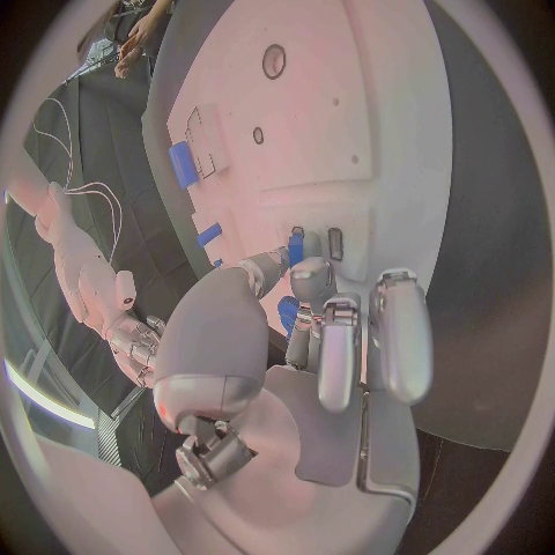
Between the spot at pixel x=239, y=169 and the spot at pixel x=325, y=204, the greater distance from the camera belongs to the spot at pixel x=239, y=169.
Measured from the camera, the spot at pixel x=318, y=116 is 7.8 cm away.
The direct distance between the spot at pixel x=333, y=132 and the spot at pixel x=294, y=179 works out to 4.4 cm.
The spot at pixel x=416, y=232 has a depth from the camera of 7.9 cm.
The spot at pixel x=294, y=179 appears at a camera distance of 11.4 cm.
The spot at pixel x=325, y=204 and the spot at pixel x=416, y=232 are 6.9 cm apart.
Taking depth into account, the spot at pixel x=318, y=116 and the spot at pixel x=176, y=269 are 121.9 cm apart.
